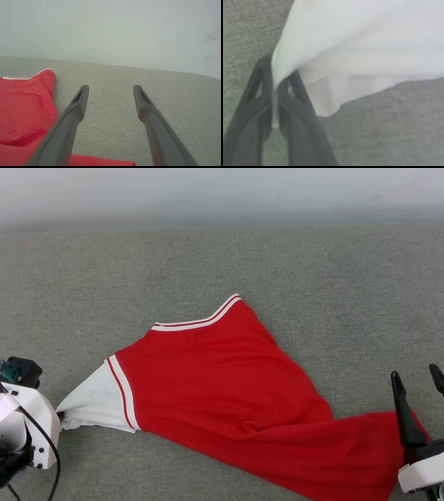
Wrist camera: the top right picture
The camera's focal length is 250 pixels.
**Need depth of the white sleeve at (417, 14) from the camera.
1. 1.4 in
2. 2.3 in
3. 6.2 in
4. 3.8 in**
4

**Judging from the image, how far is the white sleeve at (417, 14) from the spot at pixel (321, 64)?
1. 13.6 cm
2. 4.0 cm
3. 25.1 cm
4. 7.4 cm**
2

